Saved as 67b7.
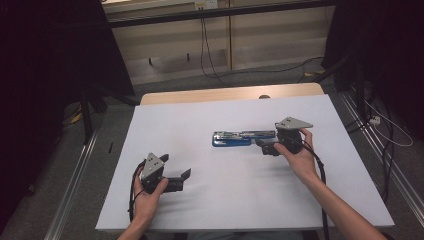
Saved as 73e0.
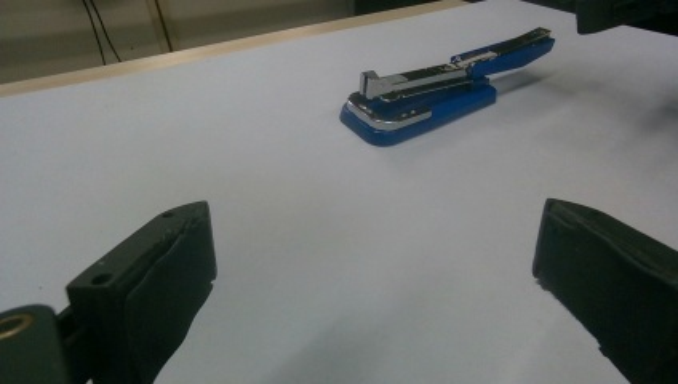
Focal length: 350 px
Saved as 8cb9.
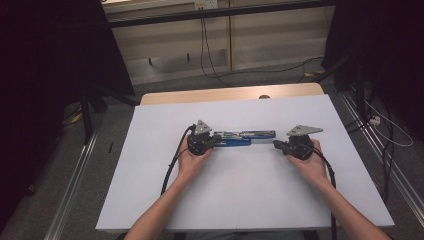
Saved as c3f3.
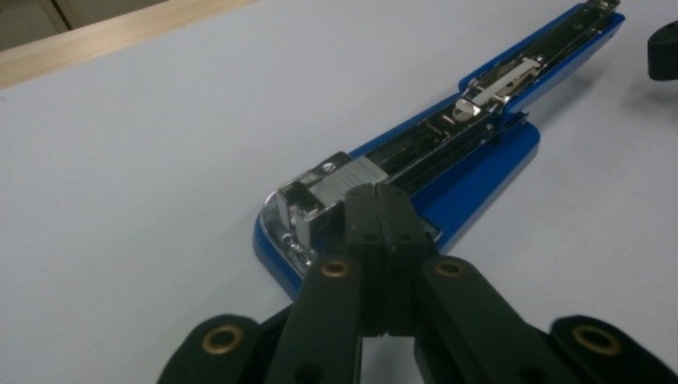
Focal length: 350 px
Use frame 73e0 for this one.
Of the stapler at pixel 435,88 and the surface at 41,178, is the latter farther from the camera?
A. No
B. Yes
A.
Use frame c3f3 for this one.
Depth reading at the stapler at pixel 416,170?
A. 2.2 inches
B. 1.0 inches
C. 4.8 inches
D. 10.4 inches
C.
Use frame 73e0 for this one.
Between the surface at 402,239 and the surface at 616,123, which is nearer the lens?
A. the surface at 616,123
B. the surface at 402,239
B.
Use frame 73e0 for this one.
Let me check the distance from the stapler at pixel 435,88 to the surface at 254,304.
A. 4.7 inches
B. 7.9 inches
B.
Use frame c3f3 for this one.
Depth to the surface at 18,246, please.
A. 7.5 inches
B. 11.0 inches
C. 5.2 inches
C.
